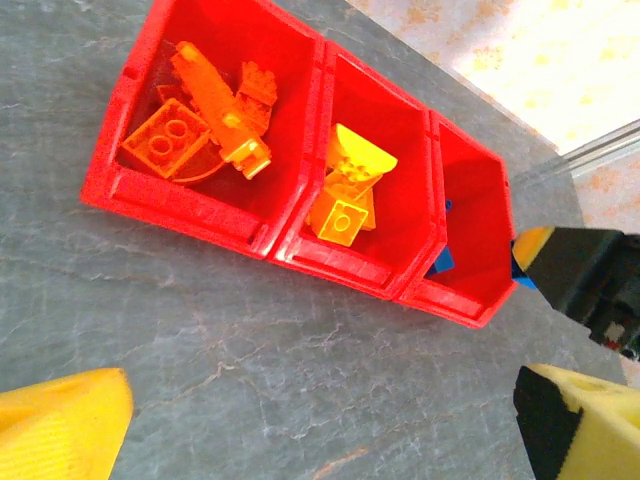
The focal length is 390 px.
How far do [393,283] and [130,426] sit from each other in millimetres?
209

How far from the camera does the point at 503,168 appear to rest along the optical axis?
0.418 metres

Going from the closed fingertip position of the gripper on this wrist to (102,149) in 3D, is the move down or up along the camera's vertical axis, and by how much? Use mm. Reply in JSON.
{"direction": "up", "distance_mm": 84}

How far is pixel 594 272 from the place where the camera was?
0.771ft

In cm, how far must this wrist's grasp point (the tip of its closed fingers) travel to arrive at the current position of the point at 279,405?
20.2

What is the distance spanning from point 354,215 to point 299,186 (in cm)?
6.1

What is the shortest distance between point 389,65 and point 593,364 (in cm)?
51.2

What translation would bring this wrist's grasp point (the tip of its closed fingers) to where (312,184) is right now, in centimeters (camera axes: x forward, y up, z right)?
(16.3, 7.1, -0.3)

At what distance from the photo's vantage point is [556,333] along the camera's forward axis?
0.531 m

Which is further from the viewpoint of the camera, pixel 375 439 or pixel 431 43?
pixel 431 43

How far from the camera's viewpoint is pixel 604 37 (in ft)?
1.870

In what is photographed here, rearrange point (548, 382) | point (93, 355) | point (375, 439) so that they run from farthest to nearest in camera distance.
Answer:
point (375, 439) > point (93, 355) > point (548, 382)

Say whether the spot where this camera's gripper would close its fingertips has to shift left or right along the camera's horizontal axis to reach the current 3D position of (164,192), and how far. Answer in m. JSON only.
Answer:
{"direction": "left", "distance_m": 0.091}

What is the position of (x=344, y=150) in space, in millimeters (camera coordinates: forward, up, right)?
(305, 70, 23)

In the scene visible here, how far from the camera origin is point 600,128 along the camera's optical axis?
0.739m

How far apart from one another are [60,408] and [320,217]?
0.229 meters

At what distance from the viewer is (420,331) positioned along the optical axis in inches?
15.02

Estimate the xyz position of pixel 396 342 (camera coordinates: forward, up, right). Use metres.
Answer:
(0.359, -0.093, 0.074)

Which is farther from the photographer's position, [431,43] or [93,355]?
[431,43]

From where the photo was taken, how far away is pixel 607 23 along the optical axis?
1.806 ft

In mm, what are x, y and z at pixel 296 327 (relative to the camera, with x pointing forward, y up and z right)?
(306, -67, -14)

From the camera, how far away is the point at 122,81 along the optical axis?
204 mm

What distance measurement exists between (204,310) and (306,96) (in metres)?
0.168

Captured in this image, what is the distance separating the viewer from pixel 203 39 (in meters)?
0.305

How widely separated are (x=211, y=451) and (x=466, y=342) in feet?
0.932

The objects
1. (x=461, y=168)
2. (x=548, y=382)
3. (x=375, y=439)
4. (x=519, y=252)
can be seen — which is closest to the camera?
(x=548, y=382)

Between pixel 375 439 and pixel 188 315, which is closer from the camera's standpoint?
pixel 188 315
